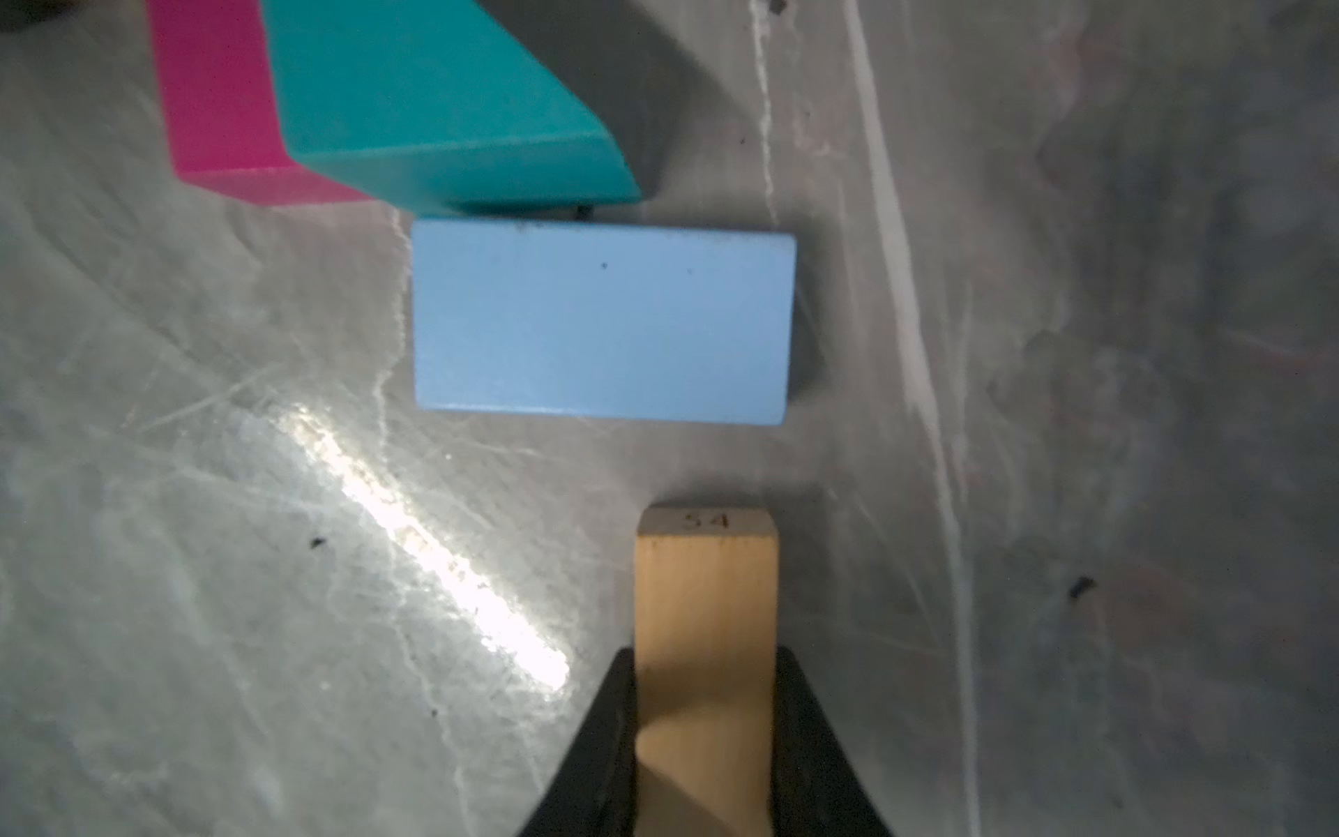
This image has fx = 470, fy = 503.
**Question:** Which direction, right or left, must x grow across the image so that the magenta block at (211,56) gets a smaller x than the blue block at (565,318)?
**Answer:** Right.

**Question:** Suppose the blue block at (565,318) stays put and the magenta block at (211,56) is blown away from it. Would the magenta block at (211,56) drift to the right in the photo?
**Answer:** No.

